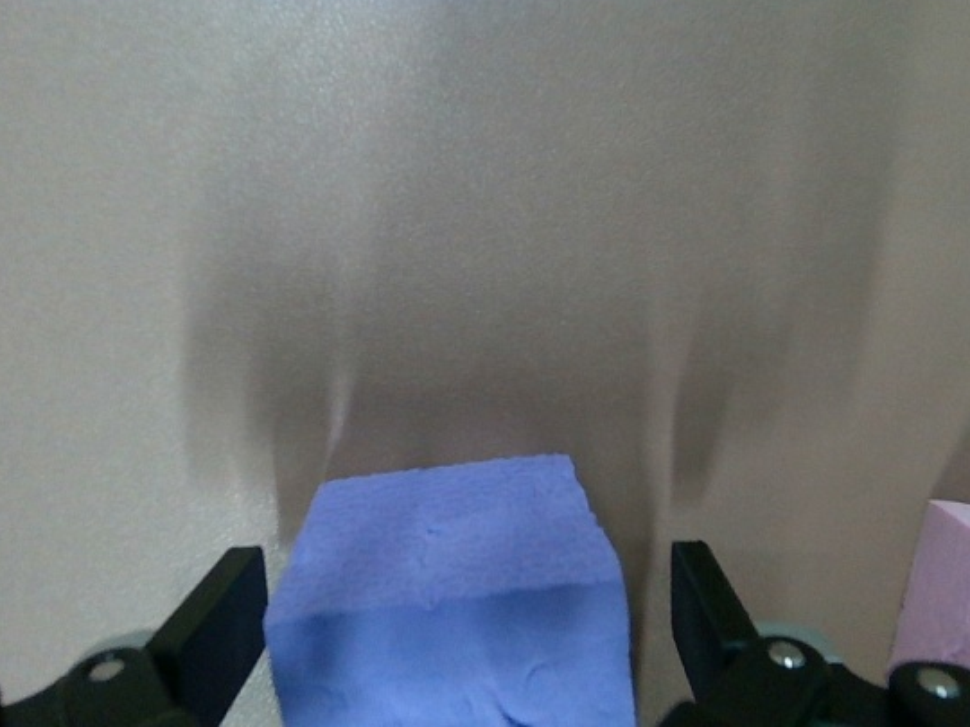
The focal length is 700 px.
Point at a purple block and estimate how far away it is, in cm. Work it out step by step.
Pixel: (449, 596)
Edges: (277, 591), (624, 591)
Size in the image = 624 - 277 = 347 px
Real size ≈ 5.4 cm
Depth = focal length * real size / size in the image = 700 * 5.4 / 347 = 10.9 cm
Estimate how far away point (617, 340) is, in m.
0.163
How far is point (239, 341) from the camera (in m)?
0.154
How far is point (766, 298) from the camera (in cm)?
16.5
